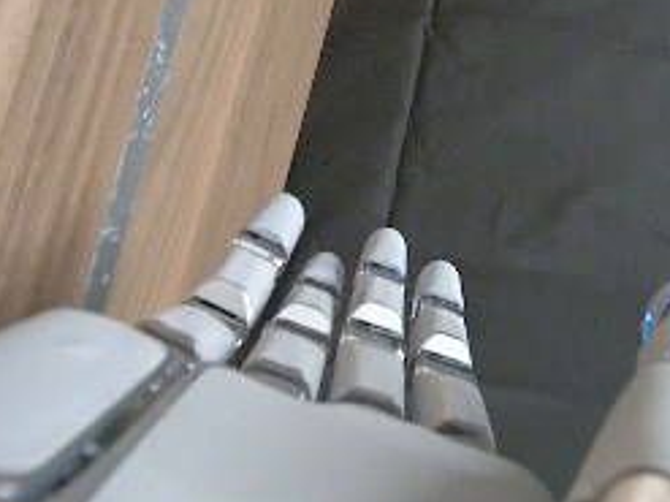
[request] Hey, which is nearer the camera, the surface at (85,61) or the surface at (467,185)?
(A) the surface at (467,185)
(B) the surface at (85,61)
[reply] B
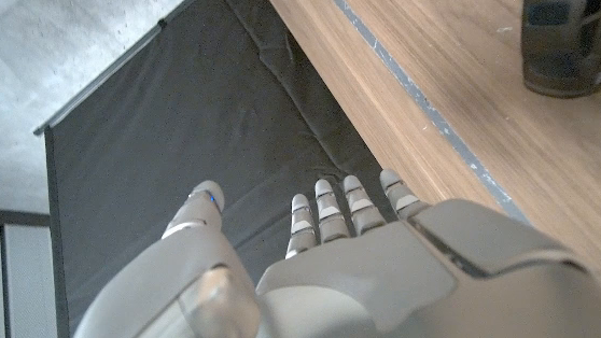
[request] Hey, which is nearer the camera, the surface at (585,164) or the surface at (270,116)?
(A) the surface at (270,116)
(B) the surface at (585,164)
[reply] B
